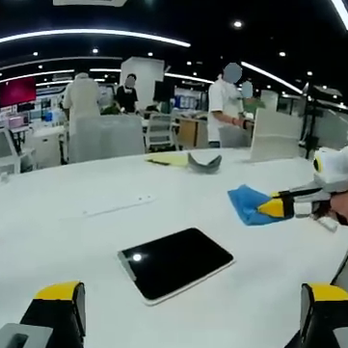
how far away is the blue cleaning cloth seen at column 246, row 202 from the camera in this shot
0.346 m
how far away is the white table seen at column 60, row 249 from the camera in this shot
0.425 m
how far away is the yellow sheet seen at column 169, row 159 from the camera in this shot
1.206 m
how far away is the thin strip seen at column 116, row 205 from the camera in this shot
0.652 m
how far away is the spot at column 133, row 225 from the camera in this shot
0.548 m
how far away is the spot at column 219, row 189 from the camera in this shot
0.837 m
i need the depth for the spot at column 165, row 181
0.877 m
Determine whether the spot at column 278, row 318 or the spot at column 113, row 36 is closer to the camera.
the spot at column 278, row 318
